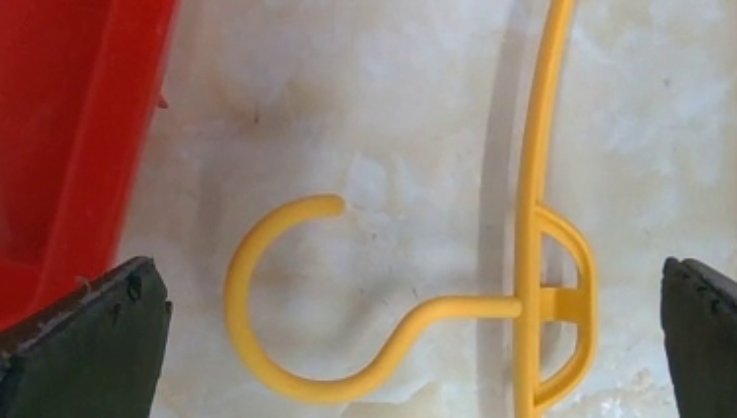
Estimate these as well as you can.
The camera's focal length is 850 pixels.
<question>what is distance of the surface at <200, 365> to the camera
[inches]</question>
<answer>Close to 10.5 inches.</answer>
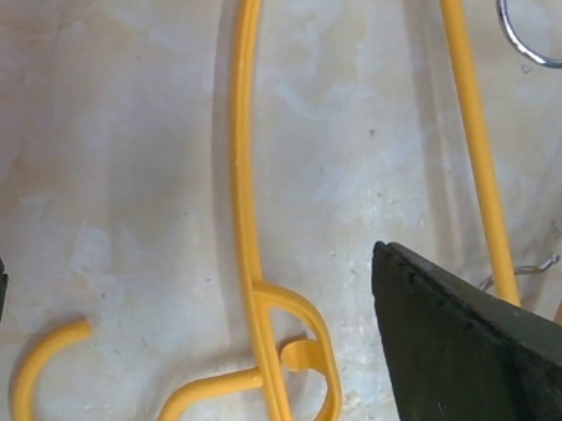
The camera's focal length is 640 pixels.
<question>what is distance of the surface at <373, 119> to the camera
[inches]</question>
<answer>Close to 9.3 inches.</answer>
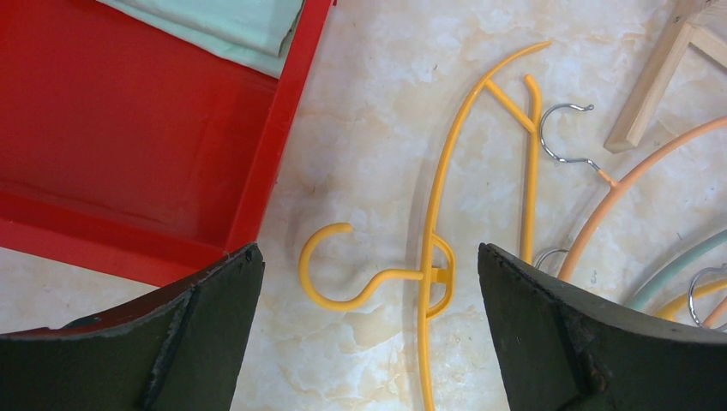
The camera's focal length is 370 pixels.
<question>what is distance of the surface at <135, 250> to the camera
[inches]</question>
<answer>Close to 7.3 inches.</answer>
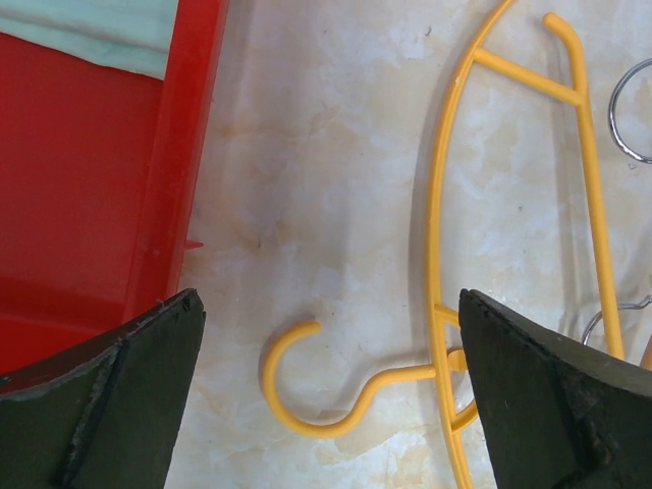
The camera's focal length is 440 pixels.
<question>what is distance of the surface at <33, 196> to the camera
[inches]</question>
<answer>Close to 8.8 inches.</answer>
